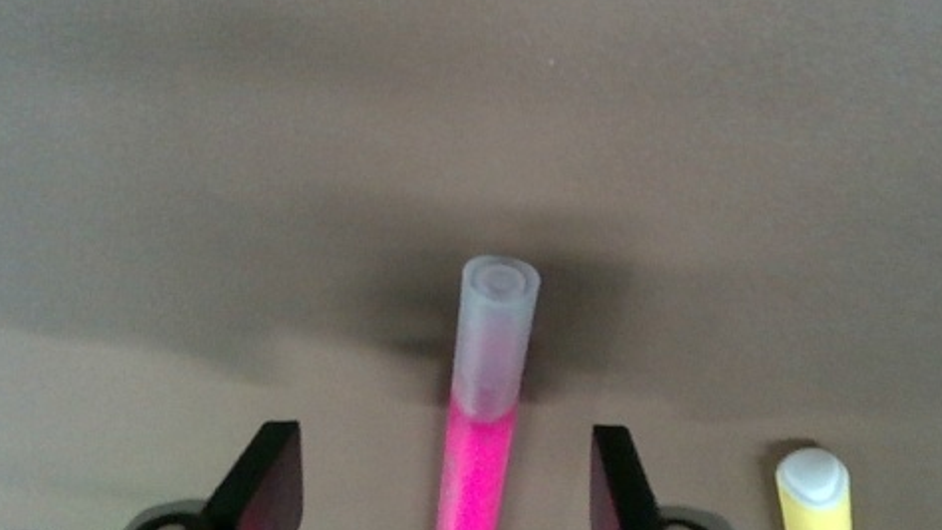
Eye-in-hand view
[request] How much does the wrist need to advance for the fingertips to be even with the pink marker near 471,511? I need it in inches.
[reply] 1 in or so.
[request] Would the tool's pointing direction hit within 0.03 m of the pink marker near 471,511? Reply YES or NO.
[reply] YES
